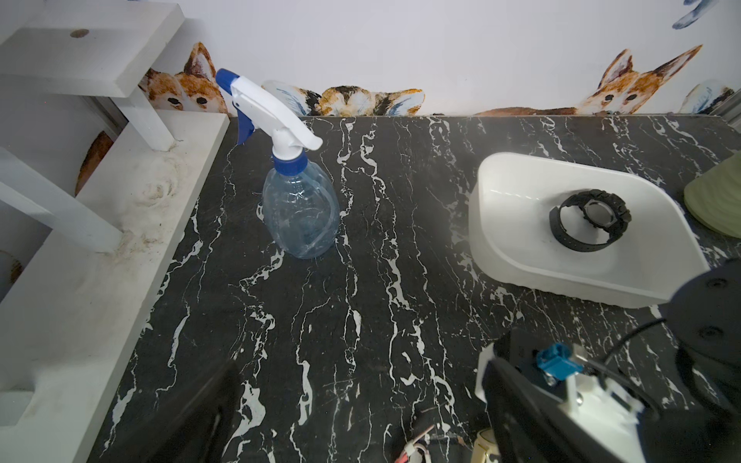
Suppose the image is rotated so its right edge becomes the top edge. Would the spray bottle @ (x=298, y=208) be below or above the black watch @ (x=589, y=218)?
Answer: below
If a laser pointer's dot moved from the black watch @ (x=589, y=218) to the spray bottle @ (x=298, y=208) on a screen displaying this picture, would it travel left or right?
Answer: left
